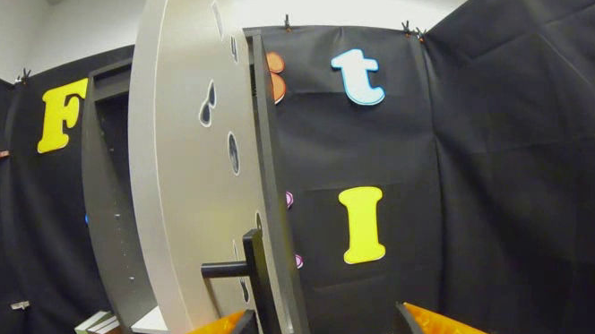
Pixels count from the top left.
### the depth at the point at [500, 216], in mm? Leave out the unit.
759

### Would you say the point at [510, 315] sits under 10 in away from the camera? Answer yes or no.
No.

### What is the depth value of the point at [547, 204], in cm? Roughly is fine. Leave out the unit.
59

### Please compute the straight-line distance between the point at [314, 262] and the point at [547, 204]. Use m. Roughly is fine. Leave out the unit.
0.78

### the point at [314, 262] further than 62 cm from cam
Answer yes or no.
Yes.

